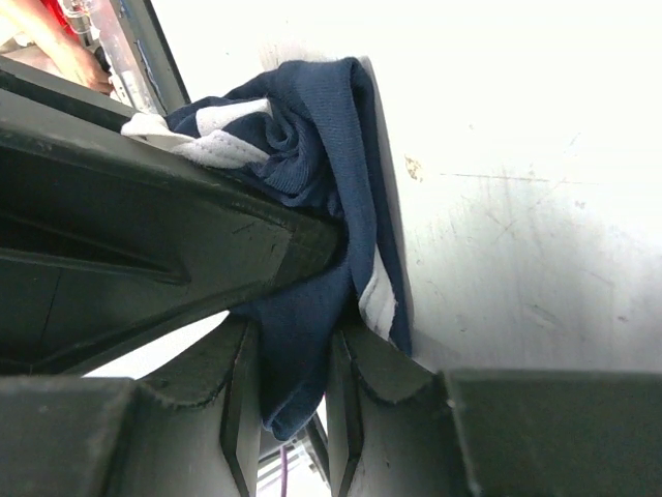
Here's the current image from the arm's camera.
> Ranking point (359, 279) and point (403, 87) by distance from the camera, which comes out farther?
point (359, 279)
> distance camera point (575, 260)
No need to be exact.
6 centimeters
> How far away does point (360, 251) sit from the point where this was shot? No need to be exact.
10 centimeters
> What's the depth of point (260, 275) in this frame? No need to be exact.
10 centimeters
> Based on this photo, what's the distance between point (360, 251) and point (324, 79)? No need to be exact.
4 centimeters
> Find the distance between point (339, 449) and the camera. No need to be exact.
10 centimeters
